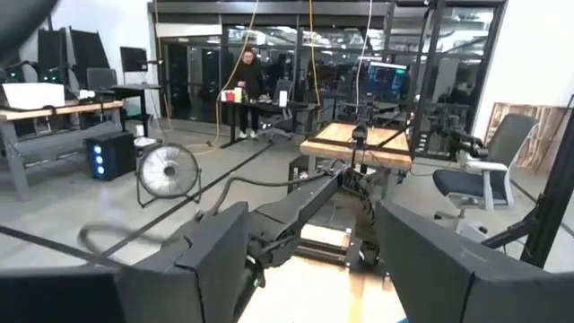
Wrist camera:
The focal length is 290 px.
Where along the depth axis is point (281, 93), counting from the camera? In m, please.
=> 4.52
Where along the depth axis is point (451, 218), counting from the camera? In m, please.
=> 2.60
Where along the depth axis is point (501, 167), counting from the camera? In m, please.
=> 2.01
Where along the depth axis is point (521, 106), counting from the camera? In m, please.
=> 4.22
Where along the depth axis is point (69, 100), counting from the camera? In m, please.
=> 3.07
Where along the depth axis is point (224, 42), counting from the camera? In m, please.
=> 5.23
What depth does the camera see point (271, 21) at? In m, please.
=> 4.92
